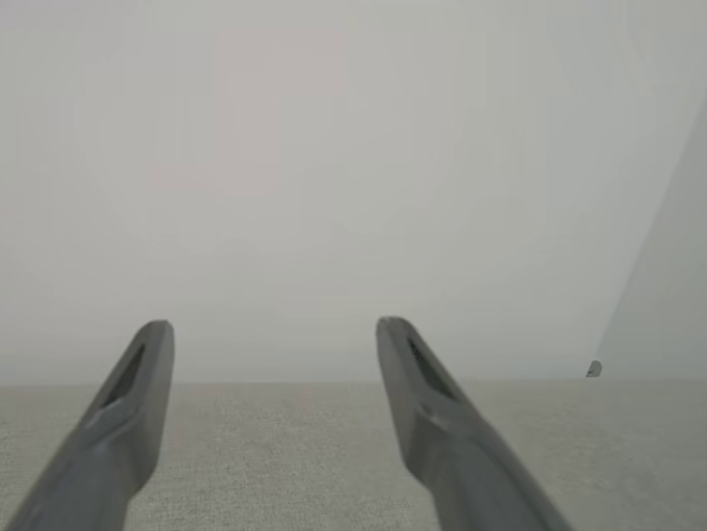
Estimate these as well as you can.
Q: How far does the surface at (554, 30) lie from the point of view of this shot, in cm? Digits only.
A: 58.6
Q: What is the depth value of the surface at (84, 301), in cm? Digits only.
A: 49.4
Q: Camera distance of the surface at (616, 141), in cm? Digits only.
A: 68.7
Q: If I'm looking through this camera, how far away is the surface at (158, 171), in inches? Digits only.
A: 18.8
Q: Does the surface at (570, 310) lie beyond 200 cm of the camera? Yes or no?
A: no
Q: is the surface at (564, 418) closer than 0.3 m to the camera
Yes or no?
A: no
